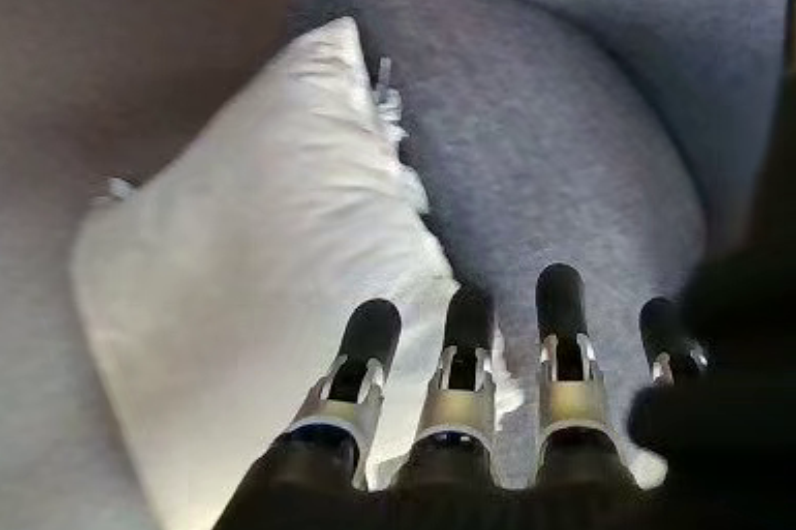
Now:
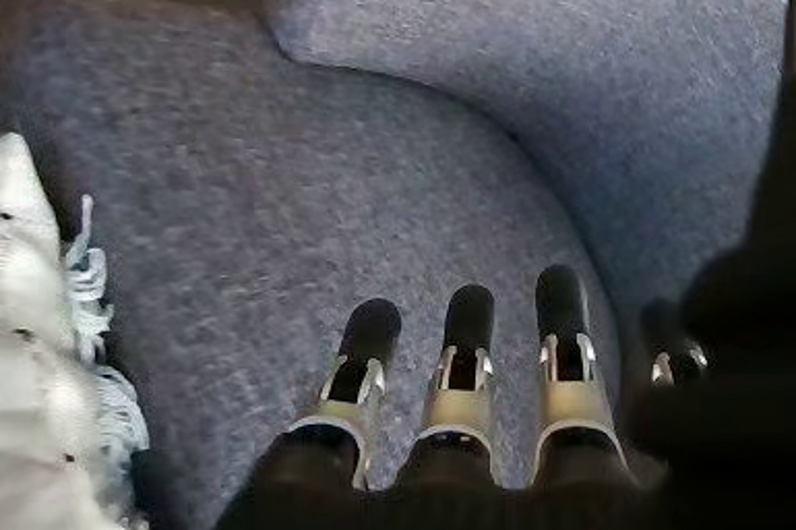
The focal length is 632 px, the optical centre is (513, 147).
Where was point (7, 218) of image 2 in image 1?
[349, 67]
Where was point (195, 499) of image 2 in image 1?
[460, 239]
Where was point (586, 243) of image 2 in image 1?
[672, 136]
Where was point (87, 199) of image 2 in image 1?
[386, 60]
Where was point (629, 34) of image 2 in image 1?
out of view
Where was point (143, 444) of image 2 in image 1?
[426, 209]
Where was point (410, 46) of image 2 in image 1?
out of view
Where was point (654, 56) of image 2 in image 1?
out of view
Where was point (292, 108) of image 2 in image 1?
[479, 15]
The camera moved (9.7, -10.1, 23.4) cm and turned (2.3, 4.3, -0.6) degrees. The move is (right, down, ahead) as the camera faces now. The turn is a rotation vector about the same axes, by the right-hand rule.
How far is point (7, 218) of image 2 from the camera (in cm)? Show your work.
Same point in image 1: (349, 67)
Lens distortion: small
Without the rotation = (349, 67) rotated by (-2.3, -4.3, 0.6) degrees = (299, 89)
Shift in x = 299 - 7 = 292 px
Pixels from centre = 299 - 513 = -214 px
Depth = (focal length · move right - pixels from centre · move ahead) / shift = (632 · 9.7 - (-214) · 23.4) / 292 = (6130.4 - (-5007.6)) / 292 = 11138 / 292 = 38.1 cm
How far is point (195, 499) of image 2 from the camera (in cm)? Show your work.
Same point in image 1: (460, 239)
Lens distortion: small
Without the rotation = (460, 239) rotated by (-2.3, -4.3, 0.6) degrees = (410, 265)
Shift in y = 265 - 499 = -234 px
Pixels from centre = 265 - 147 = 118 px
Depth = (focal length · move down - pixels from centre · move ahead) / shift = (632 · (-10.1) - 118 · 23.4) / (-234) = (-6383.2 - 2761.2) / (-234) = -9144.4 / (-234) = 39.1 cm
